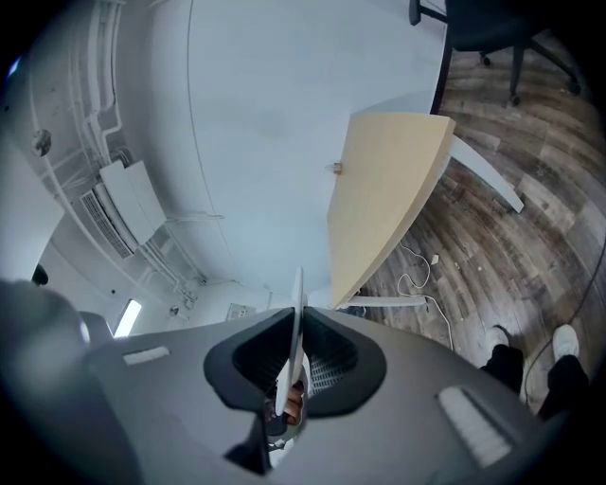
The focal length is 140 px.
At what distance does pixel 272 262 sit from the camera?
247.7 cm

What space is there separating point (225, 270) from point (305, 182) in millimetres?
2670

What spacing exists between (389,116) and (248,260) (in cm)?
262.0

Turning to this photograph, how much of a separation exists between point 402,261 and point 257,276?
2.665 metres

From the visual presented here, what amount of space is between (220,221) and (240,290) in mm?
2147

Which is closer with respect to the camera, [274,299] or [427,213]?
[427,213]

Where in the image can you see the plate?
[296,304]

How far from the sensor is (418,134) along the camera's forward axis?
0.273m

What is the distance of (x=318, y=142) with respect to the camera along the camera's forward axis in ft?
3.496

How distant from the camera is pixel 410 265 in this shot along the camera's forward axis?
3.752 ft

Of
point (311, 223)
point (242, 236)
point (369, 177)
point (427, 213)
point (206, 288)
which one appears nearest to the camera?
point (369, 177)

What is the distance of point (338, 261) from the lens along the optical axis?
963 millimetres

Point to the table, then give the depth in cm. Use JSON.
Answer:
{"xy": [379, 199], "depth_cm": 50.5}

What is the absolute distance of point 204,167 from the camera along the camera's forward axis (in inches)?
50.58

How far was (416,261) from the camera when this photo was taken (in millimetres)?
1076

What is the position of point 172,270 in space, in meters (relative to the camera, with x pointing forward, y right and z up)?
(2.206, -2.530, -0.610)

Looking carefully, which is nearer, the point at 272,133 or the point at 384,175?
the point at 384,175

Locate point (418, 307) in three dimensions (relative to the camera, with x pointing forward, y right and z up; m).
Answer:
(0.963, 0.990, -0.584)

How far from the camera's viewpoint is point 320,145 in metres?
1.080
